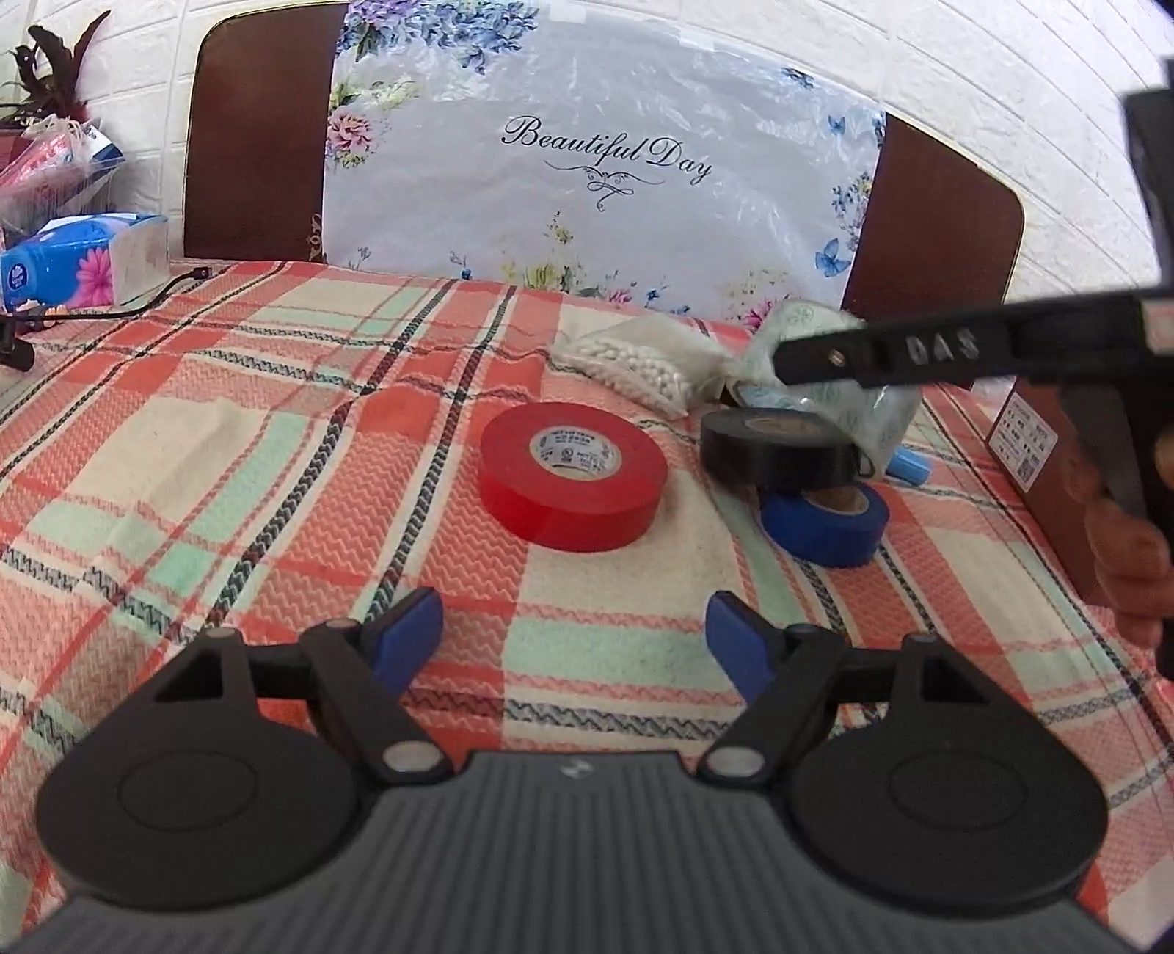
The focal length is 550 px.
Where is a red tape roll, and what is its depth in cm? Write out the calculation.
Position in the image: (573, 485)
Opposite edges: (479, 456), (662, 499)
Apparent span = sqrt((662 - 479)^2 + (499 - 456)^2) = 188 px
Real span ≈ 6.6 cm
Distance = focal length * real span / apparent span = 550 * 6.6 / 188 = 19.3 cm
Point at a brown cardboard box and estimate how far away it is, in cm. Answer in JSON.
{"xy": [1043, 448], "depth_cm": 27.2}
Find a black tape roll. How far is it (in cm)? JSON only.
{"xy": [778, 452], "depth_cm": 20.7}
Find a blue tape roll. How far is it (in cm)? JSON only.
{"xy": [826, 525], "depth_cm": 19.4}
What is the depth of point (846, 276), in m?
0.428
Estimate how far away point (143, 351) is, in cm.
23.5
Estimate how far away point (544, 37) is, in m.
0.327
